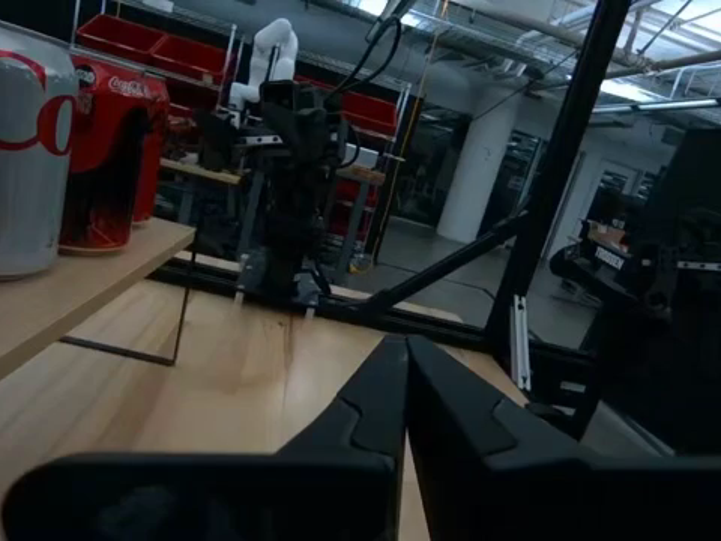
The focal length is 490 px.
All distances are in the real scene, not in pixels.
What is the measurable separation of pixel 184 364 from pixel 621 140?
17.822ft

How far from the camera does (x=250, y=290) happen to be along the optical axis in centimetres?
72.0

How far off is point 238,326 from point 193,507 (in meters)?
0.616

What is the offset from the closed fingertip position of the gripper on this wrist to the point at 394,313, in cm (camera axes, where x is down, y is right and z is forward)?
(5.1, 4.5, 69.6)

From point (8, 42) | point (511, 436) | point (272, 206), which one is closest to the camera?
point (511, 436)

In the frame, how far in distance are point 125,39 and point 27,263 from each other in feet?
12.947

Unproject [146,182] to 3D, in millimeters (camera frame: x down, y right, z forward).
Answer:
(-70, -171, 389)

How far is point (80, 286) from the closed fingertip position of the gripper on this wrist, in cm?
23.1

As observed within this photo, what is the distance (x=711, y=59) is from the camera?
4091 millimetres

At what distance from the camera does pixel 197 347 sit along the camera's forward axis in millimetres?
546

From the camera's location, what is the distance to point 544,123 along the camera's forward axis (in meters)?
5.134

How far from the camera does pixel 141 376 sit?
18.15 inches

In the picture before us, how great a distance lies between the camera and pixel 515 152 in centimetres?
517.3

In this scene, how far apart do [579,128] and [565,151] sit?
1.53 inches

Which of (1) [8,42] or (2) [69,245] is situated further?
(2) [69,245]

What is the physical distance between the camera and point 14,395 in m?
0.386

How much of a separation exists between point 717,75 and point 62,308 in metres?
5.774

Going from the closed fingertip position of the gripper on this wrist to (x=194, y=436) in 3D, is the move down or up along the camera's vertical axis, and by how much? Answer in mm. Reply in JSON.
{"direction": "down", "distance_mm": 117}

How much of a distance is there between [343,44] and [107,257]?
16.084ft

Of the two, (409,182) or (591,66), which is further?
(409,182)

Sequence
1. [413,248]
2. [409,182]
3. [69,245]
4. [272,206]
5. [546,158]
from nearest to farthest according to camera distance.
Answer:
[69,245], [272,206], [546,158], [413,248], [409,182]

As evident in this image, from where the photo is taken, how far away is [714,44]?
164.85 inches

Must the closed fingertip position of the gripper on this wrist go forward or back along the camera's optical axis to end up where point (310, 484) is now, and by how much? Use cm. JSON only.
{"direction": "back", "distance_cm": 7.5}

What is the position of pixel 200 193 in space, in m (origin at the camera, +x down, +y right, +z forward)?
(-0.469, -0.971, 2.959)

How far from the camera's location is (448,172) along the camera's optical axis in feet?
16.843

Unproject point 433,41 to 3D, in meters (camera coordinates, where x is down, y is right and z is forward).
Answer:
(-2.257, 0.718, 4.791)

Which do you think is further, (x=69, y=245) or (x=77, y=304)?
(x=69, y=245)
